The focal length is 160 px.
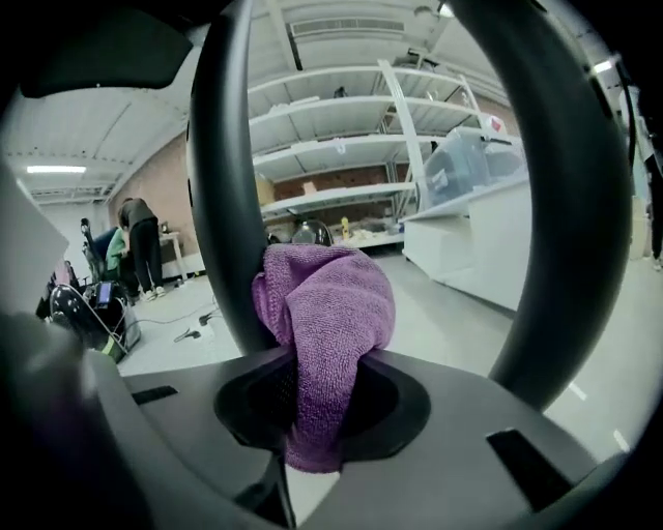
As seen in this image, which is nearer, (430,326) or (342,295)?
(342,295)

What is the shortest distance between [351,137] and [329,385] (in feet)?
7.343

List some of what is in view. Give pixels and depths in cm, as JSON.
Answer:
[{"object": "purple cloth", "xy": [329, 304], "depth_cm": 9.4}]

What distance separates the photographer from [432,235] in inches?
28.11

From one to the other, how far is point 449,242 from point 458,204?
20.5 cm

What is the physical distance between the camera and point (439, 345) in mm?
340

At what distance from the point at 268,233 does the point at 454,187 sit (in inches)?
48.53

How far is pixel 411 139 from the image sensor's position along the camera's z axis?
101.7 centimetres

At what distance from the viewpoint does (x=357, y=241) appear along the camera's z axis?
4.222 feet

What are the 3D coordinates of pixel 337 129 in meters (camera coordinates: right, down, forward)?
(0.092, -1.561, 1.460)

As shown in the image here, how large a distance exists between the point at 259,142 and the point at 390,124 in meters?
1.518

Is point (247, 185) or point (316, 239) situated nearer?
point (247, 185)

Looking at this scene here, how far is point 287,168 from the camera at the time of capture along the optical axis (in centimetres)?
144.1

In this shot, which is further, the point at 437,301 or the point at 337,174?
the point at 337,174

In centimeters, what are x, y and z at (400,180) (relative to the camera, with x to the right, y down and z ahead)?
(86.8, -104.6, 168.1)

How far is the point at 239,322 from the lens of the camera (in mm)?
113

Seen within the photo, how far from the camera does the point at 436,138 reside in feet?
3.296

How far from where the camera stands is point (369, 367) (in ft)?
0.242
